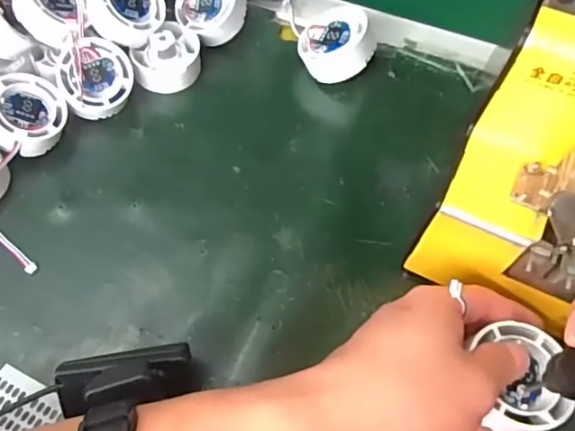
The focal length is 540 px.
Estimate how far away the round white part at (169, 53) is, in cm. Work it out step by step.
Edges: (166, 21), (166, 94)
Actual size ≈ 5.7 cm
Apparent size = 94 − 21 = 73 px
Depth = focal length × actual size / apparent size = 540 × 5.7 / 73 = 42.2 cm
